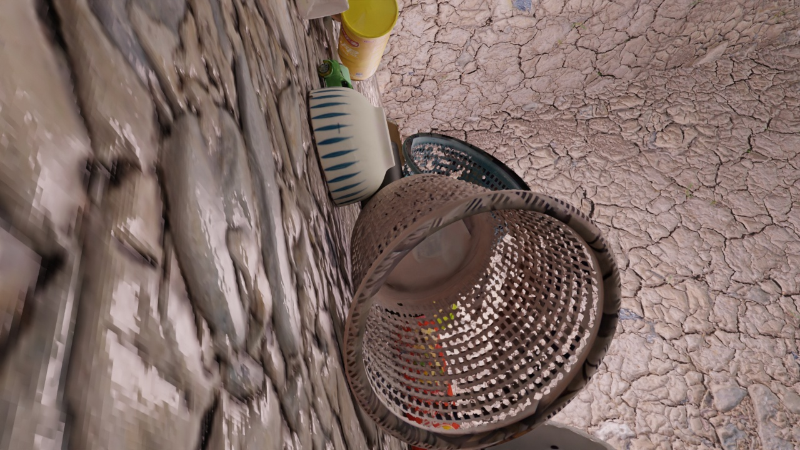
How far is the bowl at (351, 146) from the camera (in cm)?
56.1
